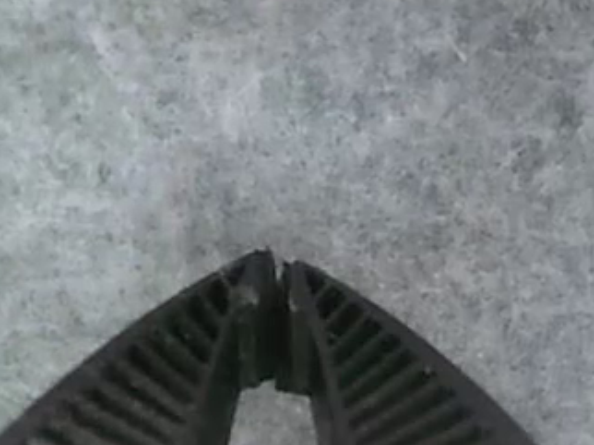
Question: How far away does the spot at (x=345, y=192) sit from the point where this was shot in inches? Round it.
Answer: around 5 inches

Question: Report the depth value at the spot at (x=366, y=336). (Unit: inches) Round it.
Answer: around 5 inches

Question: If I drew a straight line from the spot at (x=366, y=336) to the spot at (x=71, y=96), how long would it be in inches? Round it.
Answer: around 2 inches

Question: Find the distance between the spot at (x=71, y=96) and the camera. (Unit: inches) Round it.
Answer: around 5 inches

Question: Find out if the spot at (x=161, y=13) is farther than 3.2 inches from the camera
(yes/no)
Answer: yes

